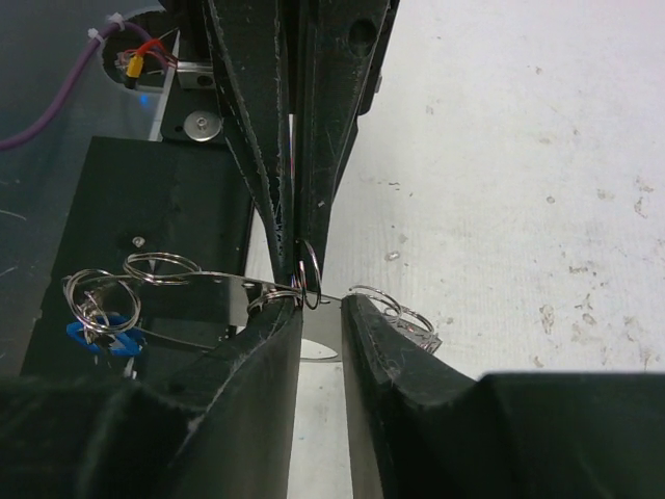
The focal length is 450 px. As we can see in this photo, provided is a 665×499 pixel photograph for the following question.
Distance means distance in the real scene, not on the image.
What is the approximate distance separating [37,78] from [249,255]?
0.803 feet

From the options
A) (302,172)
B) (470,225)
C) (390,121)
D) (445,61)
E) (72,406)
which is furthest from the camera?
(445,61)

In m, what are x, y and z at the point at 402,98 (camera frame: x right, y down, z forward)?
(0.062, -0.134, 0.398)

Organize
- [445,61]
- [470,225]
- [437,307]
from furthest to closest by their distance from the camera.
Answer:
[445,61] > [470,225] > [437,307]

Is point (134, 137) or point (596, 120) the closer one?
point (134, 137)

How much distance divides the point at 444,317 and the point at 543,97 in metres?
0.233

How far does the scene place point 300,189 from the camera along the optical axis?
134 mm

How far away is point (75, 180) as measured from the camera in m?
0.348

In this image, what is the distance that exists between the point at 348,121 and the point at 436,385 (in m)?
0.082

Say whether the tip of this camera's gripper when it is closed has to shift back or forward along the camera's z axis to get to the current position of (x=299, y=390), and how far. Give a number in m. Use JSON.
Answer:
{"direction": "forward", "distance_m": 0.155}

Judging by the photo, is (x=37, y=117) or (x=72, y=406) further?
(x=37, y=117)

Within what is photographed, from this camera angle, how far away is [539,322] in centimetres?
33.3

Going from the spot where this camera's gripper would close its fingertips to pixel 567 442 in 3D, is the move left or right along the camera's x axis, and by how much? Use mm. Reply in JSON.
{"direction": "right", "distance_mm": 21}

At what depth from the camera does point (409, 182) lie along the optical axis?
36.9 centimetres

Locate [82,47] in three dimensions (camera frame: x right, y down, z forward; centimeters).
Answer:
(-22.0, -17.8, 39.2)

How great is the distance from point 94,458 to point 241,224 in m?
0.320

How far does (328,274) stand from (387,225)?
0.202ft

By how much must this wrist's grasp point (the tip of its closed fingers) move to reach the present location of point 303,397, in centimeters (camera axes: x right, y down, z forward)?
(-1.5, 8.2, 15.4)

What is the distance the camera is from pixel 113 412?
0.107ft

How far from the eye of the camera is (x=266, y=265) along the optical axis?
1.099ft

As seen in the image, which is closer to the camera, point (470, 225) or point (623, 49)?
point (470, 225)

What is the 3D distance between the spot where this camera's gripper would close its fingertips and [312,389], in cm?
17.4

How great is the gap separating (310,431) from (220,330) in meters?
0.093

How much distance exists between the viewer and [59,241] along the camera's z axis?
1.081 feet

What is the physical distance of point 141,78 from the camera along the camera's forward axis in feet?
1.249

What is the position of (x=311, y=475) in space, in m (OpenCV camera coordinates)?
(-0.014, 0.144, 0.286)

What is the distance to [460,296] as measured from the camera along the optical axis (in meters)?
0.337
